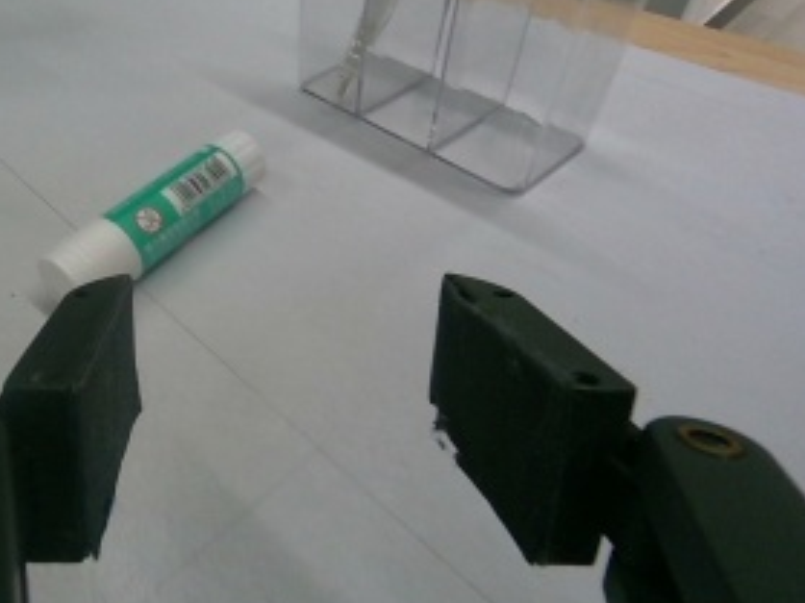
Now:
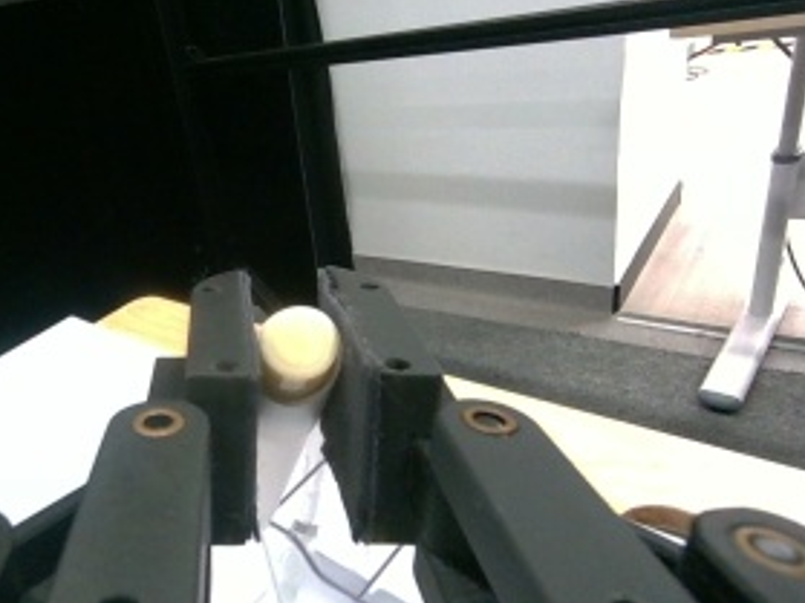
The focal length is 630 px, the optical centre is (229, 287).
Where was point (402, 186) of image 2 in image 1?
out of view
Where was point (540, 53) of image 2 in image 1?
out of view
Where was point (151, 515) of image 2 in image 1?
on the gripper
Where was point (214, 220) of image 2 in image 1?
out of view
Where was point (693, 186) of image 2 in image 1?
out of view
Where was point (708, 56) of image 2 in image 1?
out of view
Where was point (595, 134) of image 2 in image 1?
out of view
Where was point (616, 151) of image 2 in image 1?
out of view
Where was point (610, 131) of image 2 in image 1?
out of view
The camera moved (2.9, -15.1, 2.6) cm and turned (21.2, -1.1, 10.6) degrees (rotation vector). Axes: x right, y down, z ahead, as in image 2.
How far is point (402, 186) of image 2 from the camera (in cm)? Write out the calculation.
Same point in image 1: out of view, so can't triangulate
Estimated depth ≈ 177.6 cm
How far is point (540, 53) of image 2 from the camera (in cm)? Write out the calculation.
Same point in image 1: out of view, so can't triangulate
Estimated depth ≈ 138.8 cm
